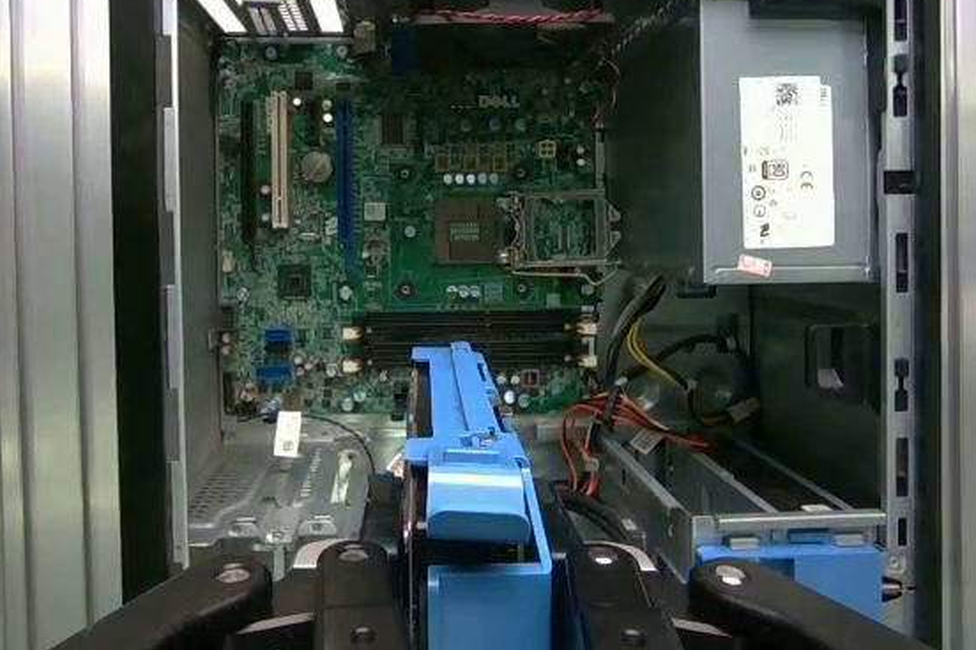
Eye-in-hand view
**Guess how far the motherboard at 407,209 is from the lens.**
Depth: 45.1 centimetres.

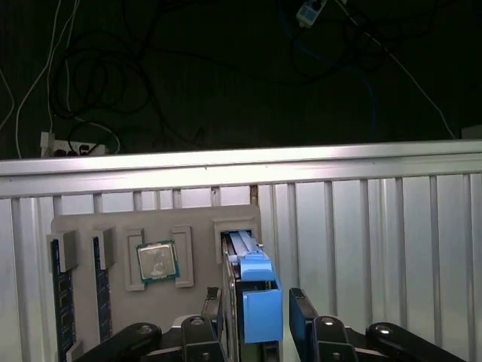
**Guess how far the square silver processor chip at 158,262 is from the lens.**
Depth: 28.5 centimetres.

